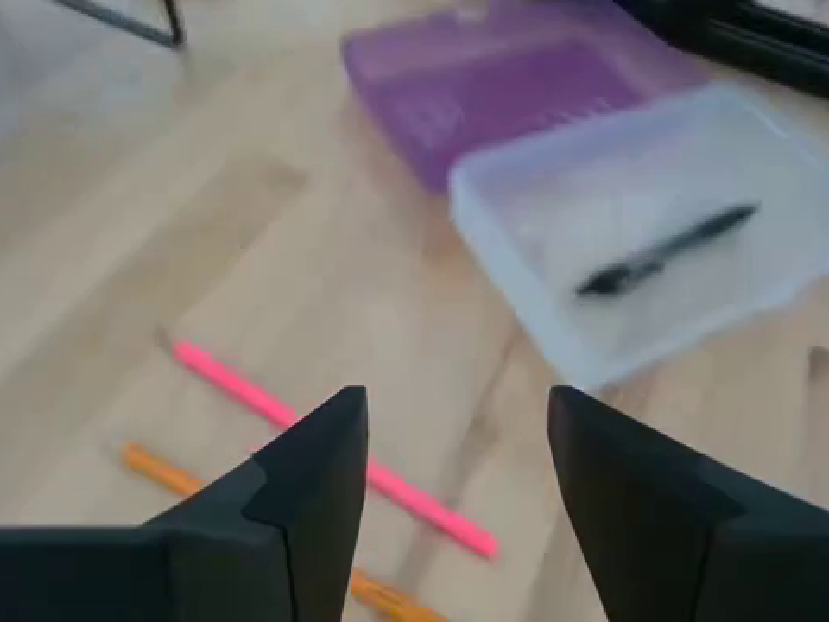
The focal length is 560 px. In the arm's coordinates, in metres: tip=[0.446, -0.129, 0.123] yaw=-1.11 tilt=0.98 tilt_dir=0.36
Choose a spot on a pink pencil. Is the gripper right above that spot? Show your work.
Pink pencil: at (472, 536)
Where the gripper would land: (390, 557)
Offset right in the picture ≈ 0.031 m
Offset up in the picture ≈ 0.007 m
Picture right, in the arm's axes = (cos(yaw), sin(yaw)) = (cos(-1.11), sin(-1.11)) = (0.445, -0.896)
Picture up, in the arm's axes = (-sin(yaw), cos(yaw)) = (0.896, 0.445)
Move = offset right · picture right + offset up · picture up = 0.031 · (0.445, -0.896) + 0.007 · (0.896, 0.445) = (0.020, -0.025) m
New position = tip + move = (0.446, -0.129) + (0.020, -0.025) = (0.466, -0.154) m
Distance to move = √(0.020² + (-0.025)²) = 0.032 m
Lined up (within 0.02 m)? 0.032 ≥ 0.02, so no
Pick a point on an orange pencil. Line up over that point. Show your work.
Orange pencil: at (361, 590)
Where the gripper would land: (390, 557)
Offset right in the picture ≈ -0.011 m
Offset up in the picture ≈ -0.013 m
Picture right, in the arm's axes = (cos(yaw), sin(yaw)) = (cos(-1.11), sin(-1.11)) = (0.445, -0.896)
Picture up, in the arm's axes = (-sin(yaw), cos(yaw)) = (0.896, 0.445)
Move = offset right · picture right + offset up · picture up = -0.011 · (0.445, -0.896) + (-0.013) · (0.896, 0.445) = (-0.017, 0.004) m
New position = tip + move = (0.446, -0.129) + (-0.017, 0.004) = (0.429, -0.125) m
Distance to move = √((-0.017)² + 0.004²) = 0.017 m
Lined up to begin with (within 0.02 m)? 0.017 < 0.02, so yes
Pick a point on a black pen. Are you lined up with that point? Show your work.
Black pen: at (610, 282)
Where the gripper would land: (390, 557)
Offset right in the picture ≈ 0.110 m
Offset up in the picture ≈ 0.132 m
Picture right, in the arm's axes = (cos(yaw), sin(yaw)) = (cos(-1.11), sin(-1.11)) = (0.445, -0.896)
Picture up, in the arm's axes = (-sin(yaw), cos(yaw)) = (0.896, 0.445)
Move = offset right · picture right + offset up · picture up = 0.110 · (0.445, -0.896) + 0.132 · (0.896, 0.445) = (0.167, -0.040) m
New position = tip + move = (0.446, -0.129) + (0.167, -0.040) = (0.613, -0.169) m
Distance to move = √(0.167² + (-0.040)²) = 0.172 m
Lined up (within 0.02 m)? 0.172 ≥ 0.02, so no
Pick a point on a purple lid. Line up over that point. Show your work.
Purple lid: at (477, 76)
Where the gripper would land: (390, 557)
Offset right in the picture ≈ 0.054 m
Offset up in the picture ≈ 0.308 m
Picture right, in the arm's axes = (cos(yaw), sin(yaw)) = (cos(-1.11), sin(-1.11)) = (0.445, -0.896)
Picture up, in the arm's axes = (-sin(yaw), cos(yaw)) = (0.896, 0.445)
Move = offset right · picture right + offset up · picture up = 0.054 · (0.445, -0.896) + 0.308 · (0.896, 0.445) = (0.300, 0.089) m
New position = tip + move = (0.446, -0.129) + (0.300, 0.089) = (0.746, -0.040) m
Distance to move = √(0.300² + 0.089²) = 0.313 m
Lined up to begin with (within 0.02 m)? 0.313 ≥ 0.02, so no
